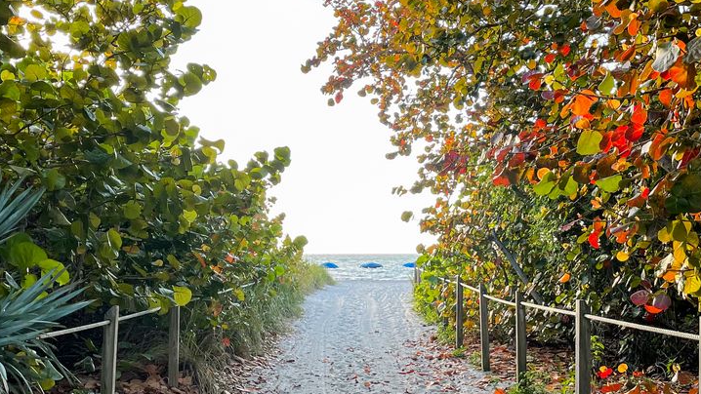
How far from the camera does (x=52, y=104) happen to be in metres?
4.42

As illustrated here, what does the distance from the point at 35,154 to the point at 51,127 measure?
0.98 ft

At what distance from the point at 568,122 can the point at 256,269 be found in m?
7.28

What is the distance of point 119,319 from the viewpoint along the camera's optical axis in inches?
248

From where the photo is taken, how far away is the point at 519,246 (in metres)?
9.29

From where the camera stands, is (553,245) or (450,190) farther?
(450,190)

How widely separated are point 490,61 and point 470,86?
12.6 inches

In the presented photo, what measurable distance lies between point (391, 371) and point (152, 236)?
4.10m

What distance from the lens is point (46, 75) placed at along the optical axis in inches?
196

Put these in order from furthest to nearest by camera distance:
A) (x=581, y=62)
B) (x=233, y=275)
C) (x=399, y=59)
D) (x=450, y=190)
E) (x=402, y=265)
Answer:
(x=402, y=265) > (x=450, y=190) > (x=233, y=275) > (x=399, y=59) > (x=581, y=62)

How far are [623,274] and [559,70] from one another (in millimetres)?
2699

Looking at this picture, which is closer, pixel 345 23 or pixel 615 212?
pixel 615 212

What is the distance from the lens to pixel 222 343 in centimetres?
890

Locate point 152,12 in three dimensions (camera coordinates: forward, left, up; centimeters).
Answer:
(487, 134, 125)

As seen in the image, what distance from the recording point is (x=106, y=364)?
5667 millimetres

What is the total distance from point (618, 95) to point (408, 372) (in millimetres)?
7093

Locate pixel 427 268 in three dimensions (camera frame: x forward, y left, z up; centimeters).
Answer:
(1483, -163, -154)

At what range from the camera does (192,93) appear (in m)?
4.69

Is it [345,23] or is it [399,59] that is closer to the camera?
[399,59]

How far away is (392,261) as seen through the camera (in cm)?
5762

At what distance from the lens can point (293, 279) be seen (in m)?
17.5

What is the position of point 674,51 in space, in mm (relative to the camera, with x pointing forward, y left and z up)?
(2721, -1237, 554)

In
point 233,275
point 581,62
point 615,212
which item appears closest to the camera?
point 581,62
